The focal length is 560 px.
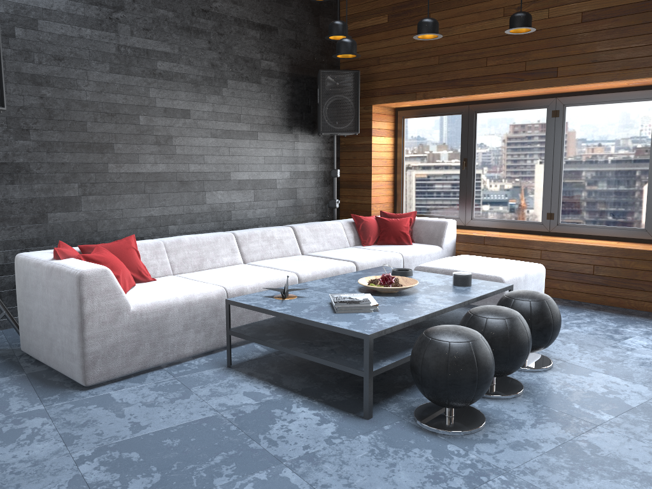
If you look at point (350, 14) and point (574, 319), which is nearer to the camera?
point (574, 319)

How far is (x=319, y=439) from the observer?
2.57 metres

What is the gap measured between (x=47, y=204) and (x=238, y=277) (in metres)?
1.71

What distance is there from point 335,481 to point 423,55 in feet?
16.2

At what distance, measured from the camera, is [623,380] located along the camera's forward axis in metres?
3.28

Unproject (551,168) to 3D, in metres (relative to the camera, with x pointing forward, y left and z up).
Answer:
(5.72, -2.28, 0.76)

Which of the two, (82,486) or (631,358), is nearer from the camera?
(82,486)

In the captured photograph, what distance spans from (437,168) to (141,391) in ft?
14.9

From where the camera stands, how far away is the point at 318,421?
9.05 feet

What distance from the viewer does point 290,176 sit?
641 cm

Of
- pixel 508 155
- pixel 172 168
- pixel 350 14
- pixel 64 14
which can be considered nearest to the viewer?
pixel 64 14

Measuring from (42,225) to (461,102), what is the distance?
174 inches

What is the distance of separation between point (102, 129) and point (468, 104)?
3821 mm

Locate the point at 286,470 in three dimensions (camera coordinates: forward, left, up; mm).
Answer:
(2305, 160, -929)

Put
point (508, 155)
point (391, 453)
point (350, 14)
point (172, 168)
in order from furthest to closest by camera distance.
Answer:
point (350, 14) → point (508, 155) → point (172, 168) → point (391, 453)

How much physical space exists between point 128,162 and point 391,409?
332 centimetres

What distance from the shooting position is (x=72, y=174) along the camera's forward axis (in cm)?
461

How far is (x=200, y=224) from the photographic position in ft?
18.3

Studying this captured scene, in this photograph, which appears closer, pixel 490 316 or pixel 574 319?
pixel 490 316

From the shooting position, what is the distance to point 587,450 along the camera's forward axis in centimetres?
247

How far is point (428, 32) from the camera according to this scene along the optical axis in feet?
13.0

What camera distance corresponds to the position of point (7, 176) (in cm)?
426

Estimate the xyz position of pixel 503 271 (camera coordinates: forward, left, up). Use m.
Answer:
(4.28, -1.35, -0.21)
